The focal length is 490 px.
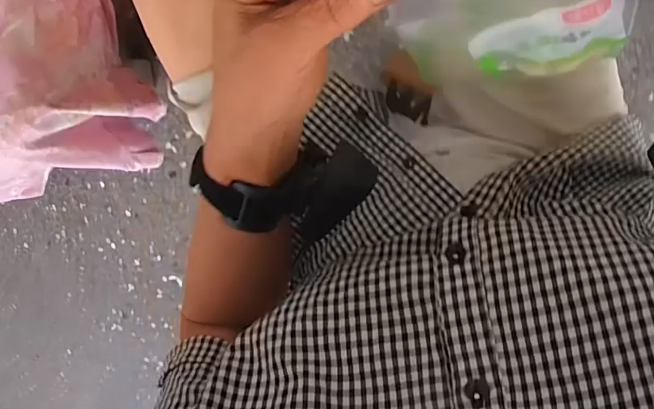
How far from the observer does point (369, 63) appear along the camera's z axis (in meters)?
0.535

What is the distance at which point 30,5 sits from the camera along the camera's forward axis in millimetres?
462

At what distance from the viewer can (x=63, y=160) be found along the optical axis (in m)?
0.562

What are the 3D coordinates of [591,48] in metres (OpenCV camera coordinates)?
(0.138, -0.080, 0.219)

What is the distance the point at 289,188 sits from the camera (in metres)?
0.289

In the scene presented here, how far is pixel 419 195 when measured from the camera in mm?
354

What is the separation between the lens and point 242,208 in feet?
0.894

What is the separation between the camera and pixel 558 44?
21.7 cm

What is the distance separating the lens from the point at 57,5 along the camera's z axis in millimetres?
494

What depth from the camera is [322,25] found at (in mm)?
175
